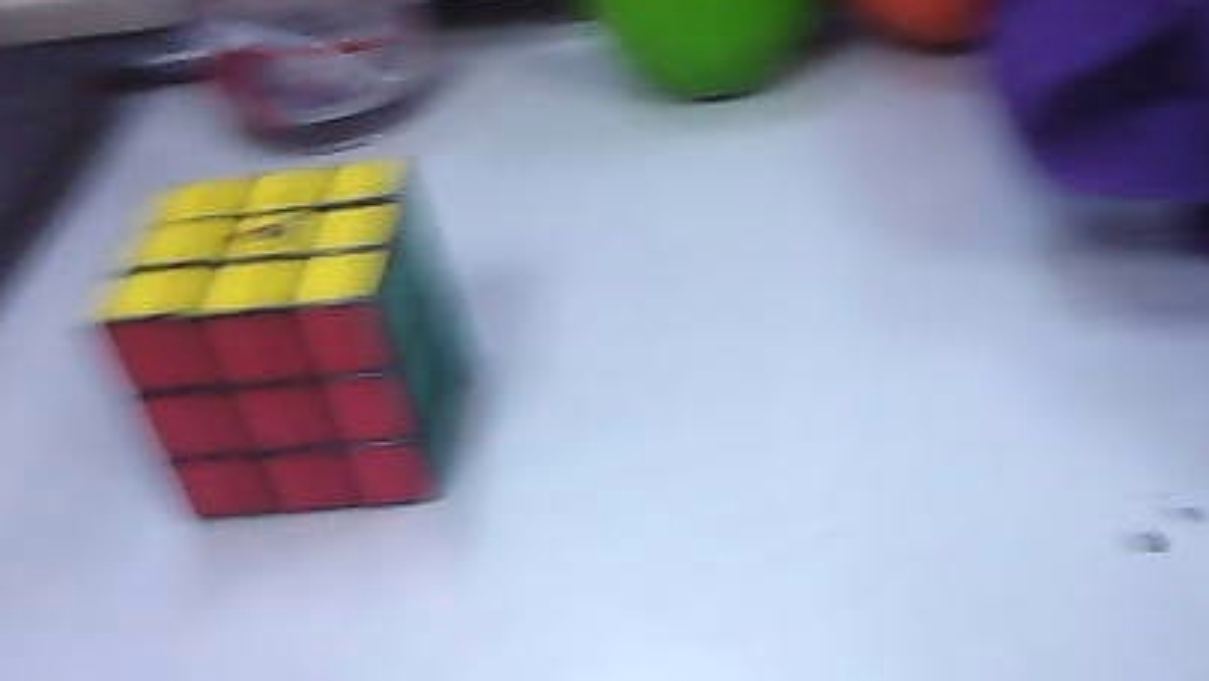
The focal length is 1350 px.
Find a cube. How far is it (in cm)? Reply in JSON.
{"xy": [279, 312], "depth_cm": 27.7}
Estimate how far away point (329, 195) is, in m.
0.309
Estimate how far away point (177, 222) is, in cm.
30.7
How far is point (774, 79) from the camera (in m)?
0.460
